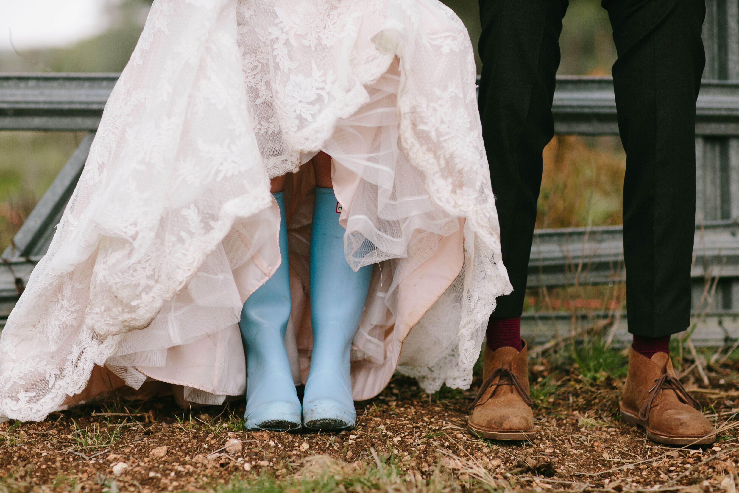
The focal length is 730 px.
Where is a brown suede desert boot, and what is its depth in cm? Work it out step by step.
Position in the image: (662, 403)
Endpoints: (629, 352), (698, 443)
Size in the image = √((698 − 629)² + (443 − 352)²) = 114 px
True size ≈ 18.8 cm
Depth = focal length × true size / size in the image = 730 × 18.8 / 114 = 120.4 cm
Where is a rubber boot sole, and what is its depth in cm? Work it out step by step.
Position in the image: (664, 438)
Endpoints: (621, 418), (712, 443)
Size in the image = √((712 − 621)² + (443 − 418)²) = 94 px
True size ≈ 15.0 cm
Depth = focal length × true size / size in the image = 730 × 15.0 / 94 = 116.5 cm
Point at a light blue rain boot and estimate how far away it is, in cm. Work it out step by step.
Position in the image: (332, 320)
Endpoints: (330, 429), (332, 189)
Size in the image = √((332 − 330)² + (429 − 189)²) = 240 px
True size ≈ 40.3 cm
Depth = focal length × true size / size in the image = 730 × 40.3 / 240 = 122.6 cm
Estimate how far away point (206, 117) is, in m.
1.057
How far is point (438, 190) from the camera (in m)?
1.083
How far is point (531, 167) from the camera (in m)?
1.235
